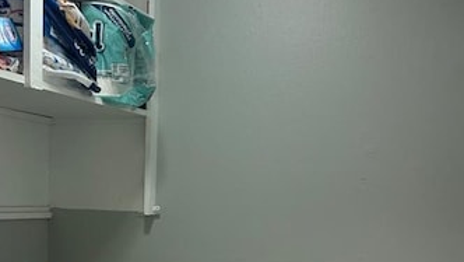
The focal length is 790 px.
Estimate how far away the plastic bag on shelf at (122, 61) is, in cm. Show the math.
Edge pixels: (118, 3), (118, 106)
Actual size ≈ 32.2 cm
Apparent size = 106 - 3 = 103 px
Depth = focal length · actual size / apparent size = 790 · 32.2 / 103 = 247.0 cm
